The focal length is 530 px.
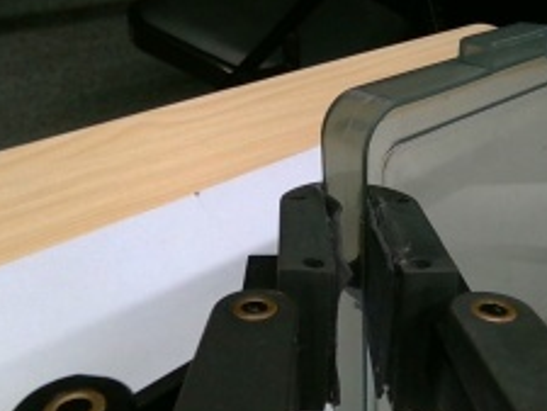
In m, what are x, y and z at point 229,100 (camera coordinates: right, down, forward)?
(-0.030, -0.074, 0.385)

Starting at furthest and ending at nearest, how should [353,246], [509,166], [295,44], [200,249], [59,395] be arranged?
[295,44]
[200,249]
[509,166]
[353,246]
[59,395]

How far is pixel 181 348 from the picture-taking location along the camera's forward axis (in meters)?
0.23

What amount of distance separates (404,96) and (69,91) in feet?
4.64

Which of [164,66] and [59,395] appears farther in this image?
[164,66]

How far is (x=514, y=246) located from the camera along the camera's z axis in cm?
17.1

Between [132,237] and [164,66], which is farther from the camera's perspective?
[164,66]

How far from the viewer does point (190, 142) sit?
34.9 cm

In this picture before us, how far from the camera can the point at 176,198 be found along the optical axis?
0.31 metres

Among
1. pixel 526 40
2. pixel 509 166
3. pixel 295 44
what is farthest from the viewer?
pixel 295 44

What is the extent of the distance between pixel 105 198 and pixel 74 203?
17 millimetres

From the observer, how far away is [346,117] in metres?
0.10

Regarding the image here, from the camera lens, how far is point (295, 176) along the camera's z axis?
12.03 inches

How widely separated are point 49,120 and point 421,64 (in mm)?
1074

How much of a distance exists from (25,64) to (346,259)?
5.019 feet

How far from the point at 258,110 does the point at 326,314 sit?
314mm

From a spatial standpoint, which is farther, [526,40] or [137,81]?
[137,81]

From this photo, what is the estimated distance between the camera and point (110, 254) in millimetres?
255

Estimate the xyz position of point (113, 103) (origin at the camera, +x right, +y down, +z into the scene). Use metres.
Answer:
(-0.401, -0.256, 1.374)

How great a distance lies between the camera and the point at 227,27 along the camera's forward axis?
0.85 metres

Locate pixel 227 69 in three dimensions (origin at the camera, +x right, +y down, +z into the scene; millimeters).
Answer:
(-68, -203, 810)

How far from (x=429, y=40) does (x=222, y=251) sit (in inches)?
13.04

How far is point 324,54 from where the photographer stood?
82.7cm
